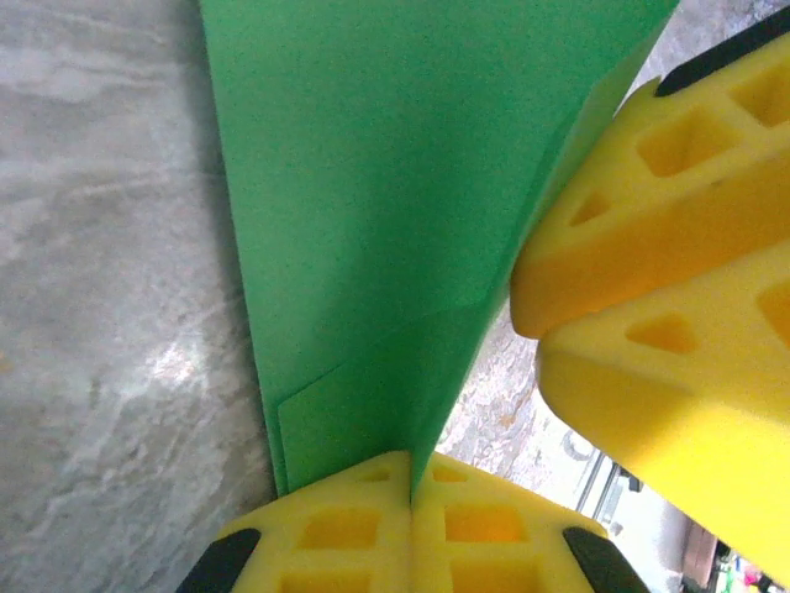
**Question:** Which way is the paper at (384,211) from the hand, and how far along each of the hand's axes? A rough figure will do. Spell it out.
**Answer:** left: zero centimetres, then up: five centimetres, then forward: one centimetre

